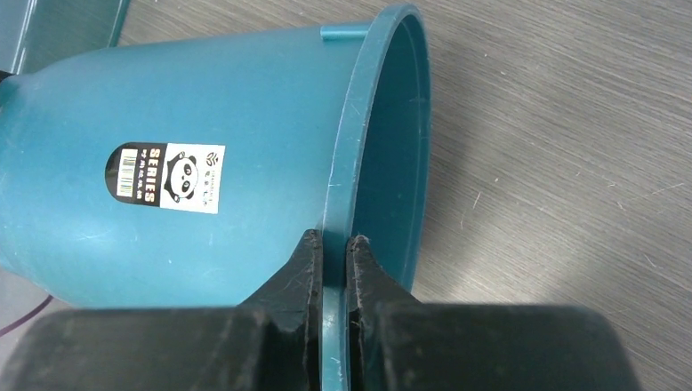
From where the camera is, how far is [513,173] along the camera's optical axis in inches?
13.03

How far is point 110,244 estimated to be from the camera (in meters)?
0.20

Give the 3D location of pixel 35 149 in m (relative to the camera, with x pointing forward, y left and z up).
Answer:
(0.219, 0.179, 0.026)

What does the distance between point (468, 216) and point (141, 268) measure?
0.871 ft

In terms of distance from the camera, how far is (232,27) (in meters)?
0.42

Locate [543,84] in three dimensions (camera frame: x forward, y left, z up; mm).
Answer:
(316, -163, 91)

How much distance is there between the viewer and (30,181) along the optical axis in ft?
0.71

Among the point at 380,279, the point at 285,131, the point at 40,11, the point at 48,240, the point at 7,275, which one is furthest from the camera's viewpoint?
the point at 7,275

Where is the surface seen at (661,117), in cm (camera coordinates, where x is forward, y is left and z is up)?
(29.0, -24.0, 5.9)

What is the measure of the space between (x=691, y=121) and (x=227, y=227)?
337 mm

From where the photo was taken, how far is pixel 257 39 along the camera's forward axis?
0.679ft

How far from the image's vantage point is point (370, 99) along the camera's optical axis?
0.500 feet

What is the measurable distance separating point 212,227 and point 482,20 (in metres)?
0.29

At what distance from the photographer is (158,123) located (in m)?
0.19

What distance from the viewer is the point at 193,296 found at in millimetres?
181

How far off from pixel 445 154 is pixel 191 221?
0.794 feet

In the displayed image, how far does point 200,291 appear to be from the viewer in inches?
7.05

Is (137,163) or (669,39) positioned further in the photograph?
(669,39)

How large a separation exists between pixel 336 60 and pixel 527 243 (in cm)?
24.9

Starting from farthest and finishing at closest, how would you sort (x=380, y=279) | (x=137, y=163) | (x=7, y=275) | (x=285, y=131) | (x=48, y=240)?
(x=7, y=275), (x=48, y=240), (x=137, y=163), (x=285, y=131), (x=380, y=279)

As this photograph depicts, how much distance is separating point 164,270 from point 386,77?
0.588ft

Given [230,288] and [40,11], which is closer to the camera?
[230,288]

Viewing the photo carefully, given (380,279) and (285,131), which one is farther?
(285,131)
